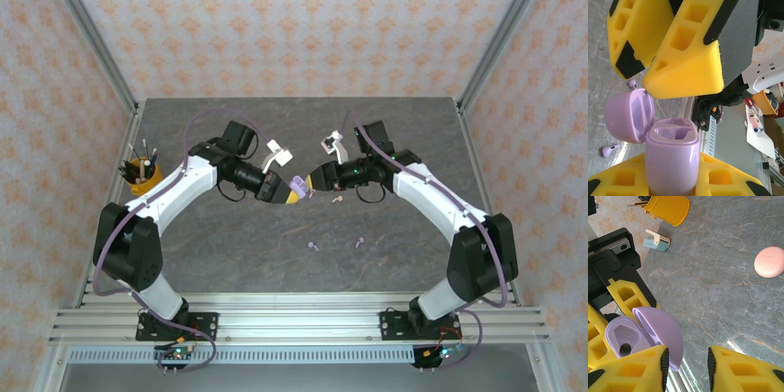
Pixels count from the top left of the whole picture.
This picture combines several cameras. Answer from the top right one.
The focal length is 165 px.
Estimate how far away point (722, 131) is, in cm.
55.8
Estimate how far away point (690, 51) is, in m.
0.067
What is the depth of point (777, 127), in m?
2.918
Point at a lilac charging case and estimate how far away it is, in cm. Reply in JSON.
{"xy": [672, 155], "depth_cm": 5.2}
